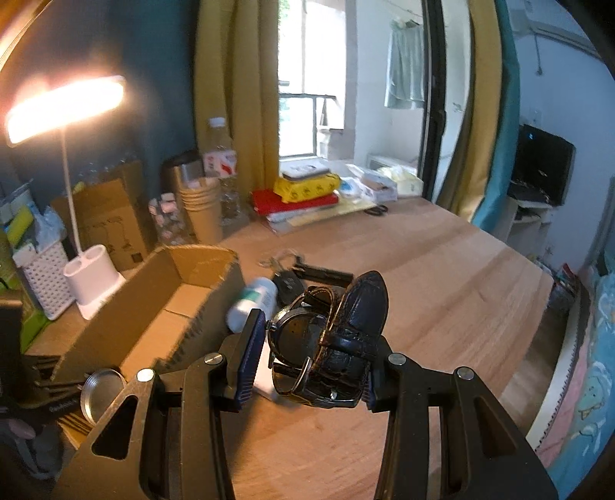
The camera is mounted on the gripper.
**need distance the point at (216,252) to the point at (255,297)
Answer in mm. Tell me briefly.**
The 3D distance between the point at (216,252) and the point at (255,297) comes to 78 mm.

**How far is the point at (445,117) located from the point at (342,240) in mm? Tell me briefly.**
The point at (342,240) lies at a distance from the point at (445,117) of about 915 mm.

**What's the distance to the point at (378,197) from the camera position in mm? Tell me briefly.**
The point at (378,197) lies at roughly 547 mm from the camera.

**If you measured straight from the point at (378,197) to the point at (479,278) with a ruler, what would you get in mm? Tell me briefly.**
The point at (479,278) lies at a distance from the point at (378,197) of about 313 mm.

